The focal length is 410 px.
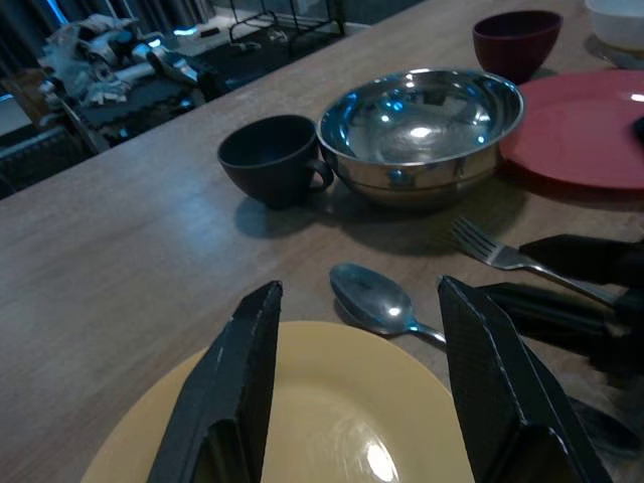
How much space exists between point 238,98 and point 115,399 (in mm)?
494

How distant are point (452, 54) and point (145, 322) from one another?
21.57 inches

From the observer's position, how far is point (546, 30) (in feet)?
1.46

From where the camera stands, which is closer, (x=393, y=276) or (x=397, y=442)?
(x=397, y=442)

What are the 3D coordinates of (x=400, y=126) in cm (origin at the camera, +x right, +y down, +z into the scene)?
(7.0, -10.7, 38.8)

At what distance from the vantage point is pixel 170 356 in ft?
0.97

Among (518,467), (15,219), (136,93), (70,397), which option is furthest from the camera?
(136,93)

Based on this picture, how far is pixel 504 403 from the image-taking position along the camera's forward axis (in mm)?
70

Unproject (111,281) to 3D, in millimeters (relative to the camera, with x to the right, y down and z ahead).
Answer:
(-198, 38, 374)

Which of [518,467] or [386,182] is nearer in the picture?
[518,467]

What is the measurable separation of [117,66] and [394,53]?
1149mm

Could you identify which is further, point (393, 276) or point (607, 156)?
point (607, 156)

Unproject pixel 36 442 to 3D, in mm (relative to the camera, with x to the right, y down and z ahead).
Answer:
(-189, 132, 266)

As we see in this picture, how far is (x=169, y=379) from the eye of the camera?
0.26 m

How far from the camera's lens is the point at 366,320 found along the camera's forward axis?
276 millimetres

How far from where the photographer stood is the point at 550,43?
18.07 inches

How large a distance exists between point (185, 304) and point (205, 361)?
275 millimetres

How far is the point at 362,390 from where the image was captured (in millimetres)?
240

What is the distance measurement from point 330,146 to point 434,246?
12.2 centimetres

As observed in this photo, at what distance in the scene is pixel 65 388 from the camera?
11.56 inches

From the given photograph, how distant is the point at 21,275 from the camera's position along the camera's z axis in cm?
41.0

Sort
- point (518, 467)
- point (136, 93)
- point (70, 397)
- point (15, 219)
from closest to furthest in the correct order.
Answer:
point (518, 467) < point (70, 397) < point (15, 219) < point (136, 93)

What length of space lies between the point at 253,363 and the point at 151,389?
0.22 meters
